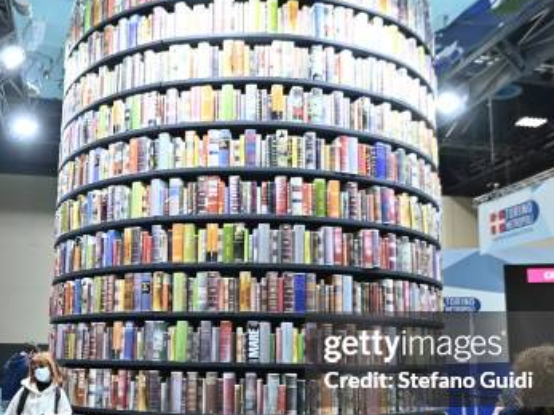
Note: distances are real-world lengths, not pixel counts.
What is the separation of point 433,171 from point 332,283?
169 centimetres

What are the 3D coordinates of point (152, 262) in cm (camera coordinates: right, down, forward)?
(-92, 41, 449)

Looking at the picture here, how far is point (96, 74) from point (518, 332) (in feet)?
13.7

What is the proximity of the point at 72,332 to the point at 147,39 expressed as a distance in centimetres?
243

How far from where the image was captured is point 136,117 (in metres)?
4.84

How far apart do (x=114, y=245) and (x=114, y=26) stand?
191 centimetres

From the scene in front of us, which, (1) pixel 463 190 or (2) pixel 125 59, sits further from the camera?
(1) pixel 463 190

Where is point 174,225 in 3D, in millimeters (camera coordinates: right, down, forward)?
(-758, 136, 4520)

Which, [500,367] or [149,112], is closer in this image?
[500,367]

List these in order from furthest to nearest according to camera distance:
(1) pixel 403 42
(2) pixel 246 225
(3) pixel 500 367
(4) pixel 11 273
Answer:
(4) pixel 11 273 > (1) pixel 403 42 > (2) pixel 246 225 > (3) pixel 500 367

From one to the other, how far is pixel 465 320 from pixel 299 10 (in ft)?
10.4

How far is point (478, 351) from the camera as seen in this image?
4.51m

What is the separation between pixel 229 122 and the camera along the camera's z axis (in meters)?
4.67

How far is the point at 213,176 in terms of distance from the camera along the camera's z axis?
15.1 ft

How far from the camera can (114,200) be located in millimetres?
4731

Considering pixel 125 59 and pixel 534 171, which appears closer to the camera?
pixel 125 59

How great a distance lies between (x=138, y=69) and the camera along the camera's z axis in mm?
4930

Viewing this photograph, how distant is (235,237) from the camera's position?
14.6ft

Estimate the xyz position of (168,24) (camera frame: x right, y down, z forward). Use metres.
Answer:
(-0.87, -1.44, 4.94)

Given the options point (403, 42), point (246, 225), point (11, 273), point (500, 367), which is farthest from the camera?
point (11, 273)

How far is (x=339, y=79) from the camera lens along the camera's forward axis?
4952 millimetres

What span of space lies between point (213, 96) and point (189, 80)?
243 millimetres

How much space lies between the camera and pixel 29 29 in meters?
9.84
